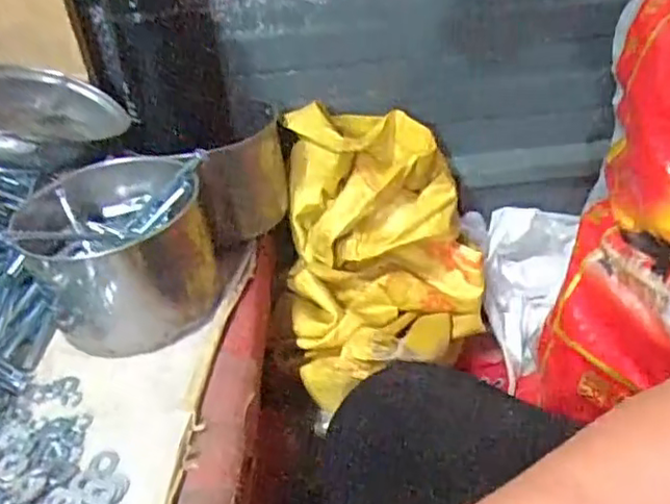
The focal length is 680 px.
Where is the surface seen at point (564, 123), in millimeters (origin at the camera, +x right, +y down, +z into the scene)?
(235, -132, 699)

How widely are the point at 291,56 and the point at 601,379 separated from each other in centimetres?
38.2

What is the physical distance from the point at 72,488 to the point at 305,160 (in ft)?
1.075

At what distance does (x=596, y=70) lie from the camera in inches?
25.84

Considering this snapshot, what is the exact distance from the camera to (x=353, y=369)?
0.533m

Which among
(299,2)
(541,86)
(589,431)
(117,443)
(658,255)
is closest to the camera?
(589,431)

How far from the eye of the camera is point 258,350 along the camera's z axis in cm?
49.6

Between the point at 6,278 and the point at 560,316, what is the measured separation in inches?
17.38

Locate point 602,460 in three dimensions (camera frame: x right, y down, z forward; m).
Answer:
(0.123, 0.096, 0.313)

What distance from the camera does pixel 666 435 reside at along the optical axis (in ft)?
1.048

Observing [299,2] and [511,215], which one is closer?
[299,2]

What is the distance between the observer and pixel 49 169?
20.39 inches

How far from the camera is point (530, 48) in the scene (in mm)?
642

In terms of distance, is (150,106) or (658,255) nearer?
(658,255)

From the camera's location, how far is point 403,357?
0.511 metres

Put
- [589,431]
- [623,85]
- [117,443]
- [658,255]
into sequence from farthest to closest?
[623,85] → [658,255] → [117,443] → [589,431]

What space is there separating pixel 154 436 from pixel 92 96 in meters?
0.314

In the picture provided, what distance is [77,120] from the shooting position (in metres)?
0.591

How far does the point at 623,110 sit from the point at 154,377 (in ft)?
1.321

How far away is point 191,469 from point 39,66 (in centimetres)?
38.9

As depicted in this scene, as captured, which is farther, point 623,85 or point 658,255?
point 623,85

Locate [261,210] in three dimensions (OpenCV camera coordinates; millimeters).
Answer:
(-64, -36, 593)

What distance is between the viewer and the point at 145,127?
0.571 meters
